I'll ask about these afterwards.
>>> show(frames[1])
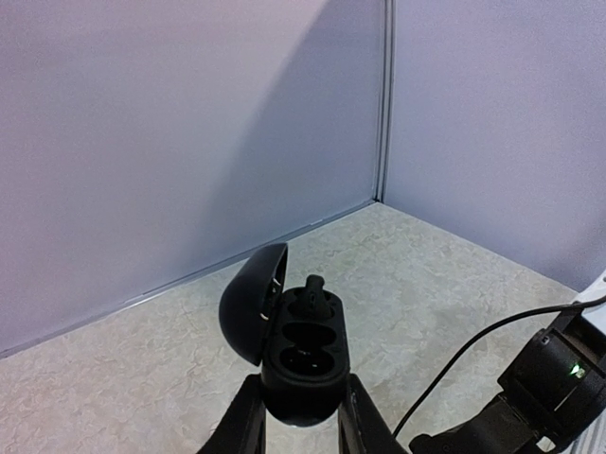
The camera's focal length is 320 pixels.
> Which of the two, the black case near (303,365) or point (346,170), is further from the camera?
point (346,170)
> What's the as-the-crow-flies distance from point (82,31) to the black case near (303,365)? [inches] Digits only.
22.9
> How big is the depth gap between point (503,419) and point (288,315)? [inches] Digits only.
2.6
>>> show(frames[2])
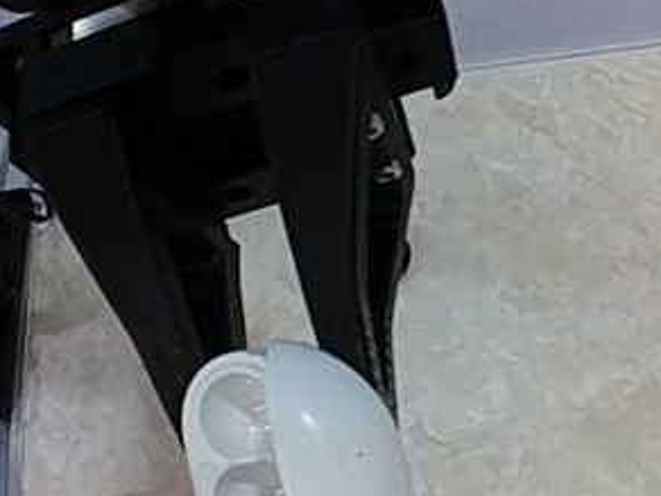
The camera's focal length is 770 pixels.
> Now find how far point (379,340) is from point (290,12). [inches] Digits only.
2.4
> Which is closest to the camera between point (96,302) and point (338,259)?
point (338,259)
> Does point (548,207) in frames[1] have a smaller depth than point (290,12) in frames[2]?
No
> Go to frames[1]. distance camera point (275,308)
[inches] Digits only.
3.6
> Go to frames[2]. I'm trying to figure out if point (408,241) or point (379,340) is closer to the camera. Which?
point (379,340)
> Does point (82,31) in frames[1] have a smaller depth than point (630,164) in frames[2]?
Yes
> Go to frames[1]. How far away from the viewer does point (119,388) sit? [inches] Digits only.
16.2
